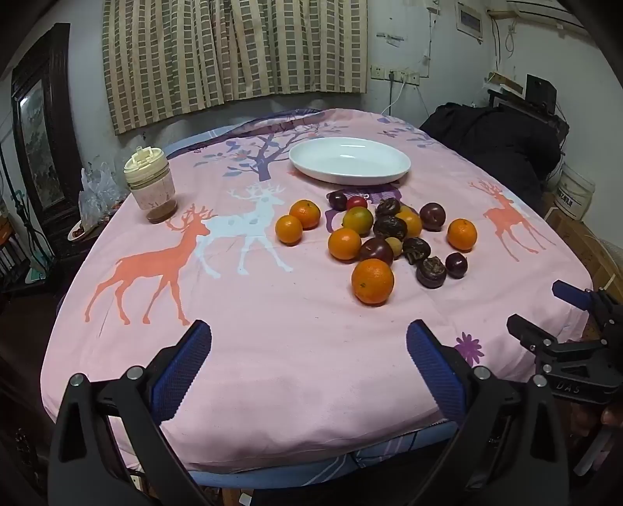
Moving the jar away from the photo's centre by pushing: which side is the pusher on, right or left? right
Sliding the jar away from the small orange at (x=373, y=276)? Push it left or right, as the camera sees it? left
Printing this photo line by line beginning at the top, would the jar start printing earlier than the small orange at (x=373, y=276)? yes
